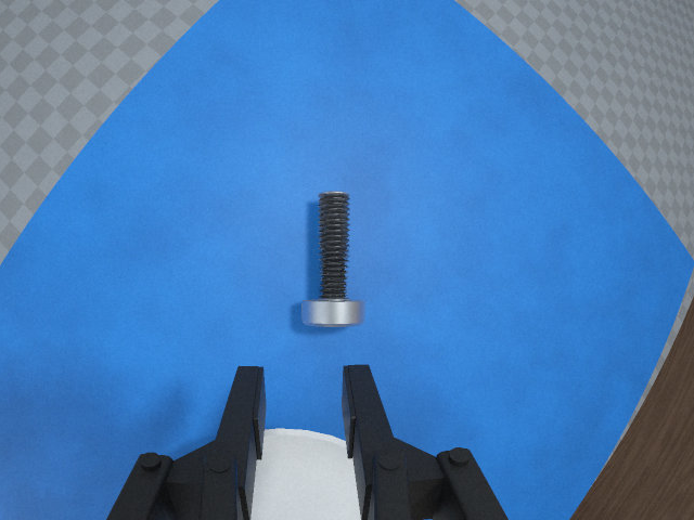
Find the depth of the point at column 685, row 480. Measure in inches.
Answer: 17.9 inches.
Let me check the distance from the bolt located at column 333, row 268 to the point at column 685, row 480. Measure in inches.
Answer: 24.0 inches.
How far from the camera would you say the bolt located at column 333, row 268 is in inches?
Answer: 8.4 inches.
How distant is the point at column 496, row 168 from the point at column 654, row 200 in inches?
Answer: 6.2 inches.
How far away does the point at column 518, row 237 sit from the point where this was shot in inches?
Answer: 10.4 inches.
